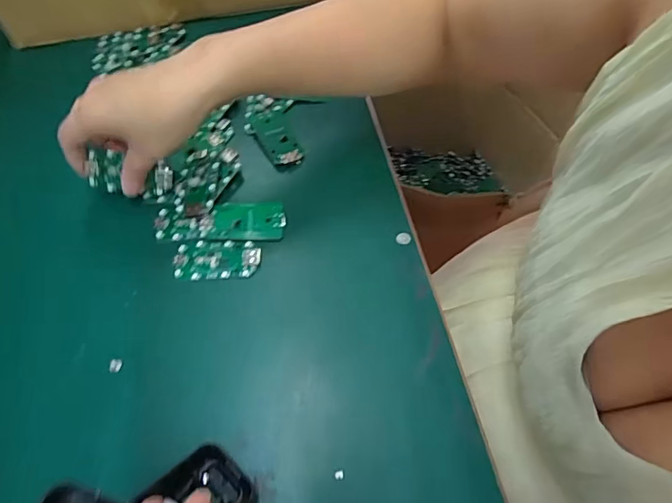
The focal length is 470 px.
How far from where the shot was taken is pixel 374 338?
323mm

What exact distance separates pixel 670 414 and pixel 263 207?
11.01 inches

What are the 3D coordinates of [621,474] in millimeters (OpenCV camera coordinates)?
(113, 88, 191)

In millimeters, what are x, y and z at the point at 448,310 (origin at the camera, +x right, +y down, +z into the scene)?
(86, 46, 369)

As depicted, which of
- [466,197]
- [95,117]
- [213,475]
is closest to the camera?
[213,475]

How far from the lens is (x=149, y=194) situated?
15.09 inches

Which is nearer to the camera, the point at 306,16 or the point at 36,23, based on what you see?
the point at 306,16

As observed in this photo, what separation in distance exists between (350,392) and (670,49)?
23.8 centimetres

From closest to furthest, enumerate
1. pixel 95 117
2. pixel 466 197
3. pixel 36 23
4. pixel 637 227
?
pixel 637 227
pixel 95 117
pixel 36 23
pixel 466 197

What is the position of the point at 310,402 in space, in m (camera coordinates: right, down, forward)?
(-0.016, 0.096, 0.301)

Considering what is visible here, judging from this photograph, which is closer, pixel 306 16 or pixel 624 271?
pixel 624 271

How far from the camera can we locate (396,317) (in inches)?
13.01

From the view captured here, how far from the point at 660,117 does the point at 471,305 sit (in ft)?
0.65

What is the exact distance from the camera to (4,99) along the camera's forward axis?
47.7 cm

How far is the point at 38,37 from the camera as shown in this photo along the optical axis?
18.60 inches

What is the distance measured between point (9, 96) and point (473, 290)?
1.620ft

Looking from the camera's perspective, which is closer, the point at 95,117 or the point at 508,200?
the point at 95,117

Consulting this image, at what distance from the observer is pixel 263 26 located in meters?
0.32

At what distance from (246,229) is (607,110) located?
0.25m

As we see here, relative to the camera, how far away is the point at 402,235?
14.33 inches

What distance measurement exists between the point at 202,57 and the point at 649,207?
257 mm

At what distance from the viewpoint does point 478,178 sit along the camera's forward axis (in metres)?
1.08

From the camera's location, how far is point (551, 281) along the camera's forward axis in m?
0.24
